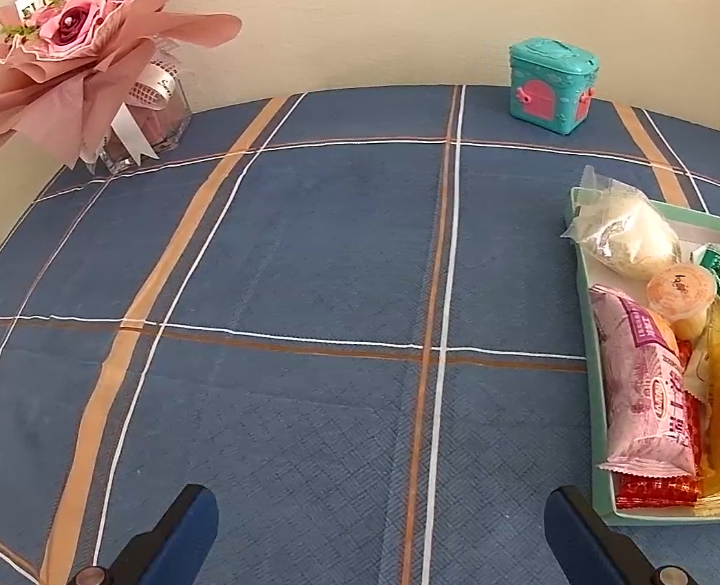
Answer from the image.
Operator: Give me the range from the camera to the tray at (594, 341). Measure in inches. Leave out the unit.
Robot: 7.9
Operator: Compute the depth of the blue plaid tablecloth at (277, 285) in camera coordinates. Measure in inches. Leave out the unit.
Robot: 11.7
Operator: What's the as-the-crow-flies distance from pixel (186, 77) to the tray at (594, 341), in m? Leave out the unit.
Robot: 0.630
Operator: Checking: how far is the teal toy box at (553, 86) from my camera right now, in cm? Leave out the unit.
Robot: 34.9
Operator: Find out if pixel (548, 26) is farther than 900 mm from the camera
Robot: no
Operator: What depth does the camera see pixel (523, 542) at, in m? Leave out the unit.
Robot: 0.166
